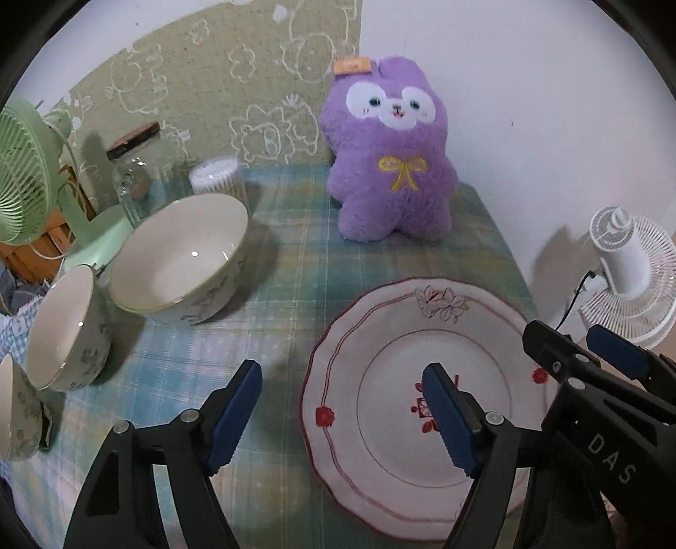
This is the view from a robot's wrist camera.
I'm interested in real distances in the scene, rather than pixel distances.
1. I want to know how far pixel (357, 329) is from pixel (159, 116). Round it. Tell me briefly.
0.40 m or so.
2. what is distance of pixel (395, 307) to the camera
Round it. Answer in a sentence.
I'd estimate 0.18 m.
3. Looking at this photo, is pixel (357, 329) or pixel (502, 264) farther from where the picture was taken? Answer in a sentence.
Pixel (502, 264) is more distant.
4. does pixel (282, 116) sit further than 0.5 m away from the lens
No.
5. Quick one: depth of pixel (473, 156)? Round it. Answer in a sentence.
It's 0.31 m away.
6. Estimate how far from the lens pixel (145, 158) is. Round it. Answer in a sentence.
Its depth is about 0.19 m.
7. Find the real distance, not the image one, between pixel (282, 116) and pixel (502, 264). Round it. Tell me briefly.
Just about 0.32 m.
